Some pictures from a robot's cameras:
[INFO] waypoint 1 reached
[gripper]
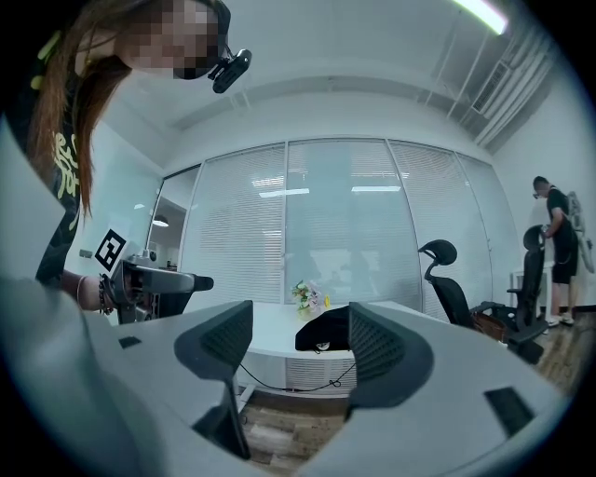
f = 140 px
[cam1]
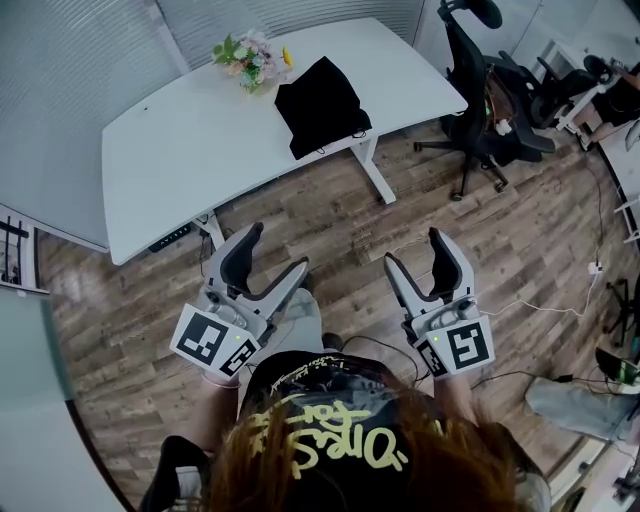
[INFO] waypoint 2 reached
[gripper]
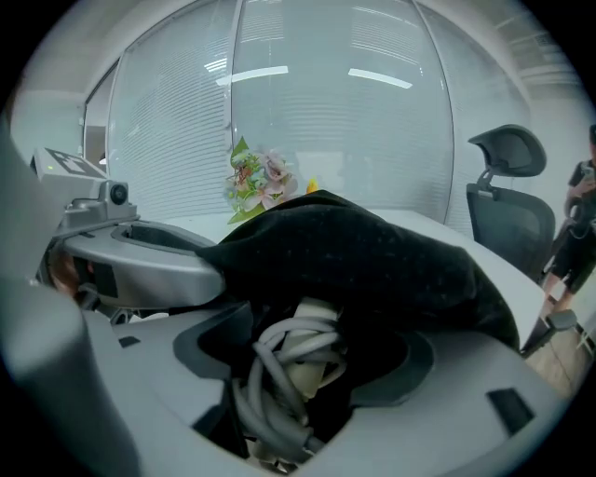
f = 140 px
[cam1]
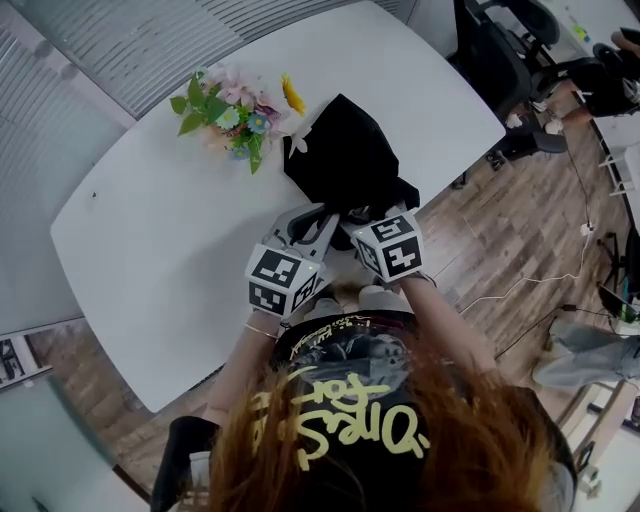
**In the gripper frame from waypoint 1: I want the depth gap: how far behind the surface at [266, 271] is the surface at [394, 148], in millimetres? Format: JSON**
{"estimate_mm": 168}

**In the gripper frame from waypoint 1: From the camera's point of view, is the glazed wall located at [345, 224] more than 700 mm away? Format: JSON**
{"estimate": true}

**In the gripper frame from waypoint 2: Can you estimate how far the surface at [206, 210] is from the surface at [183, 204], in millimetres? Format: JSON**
{"estimate_mm": 141}

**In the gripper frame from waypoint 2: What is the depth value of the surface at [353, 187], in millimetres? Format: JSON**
{"estimate_mm": 561}

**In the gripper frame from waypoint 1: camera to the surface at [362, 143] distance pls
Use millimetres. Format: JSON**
{"estimate_mm": 1278}

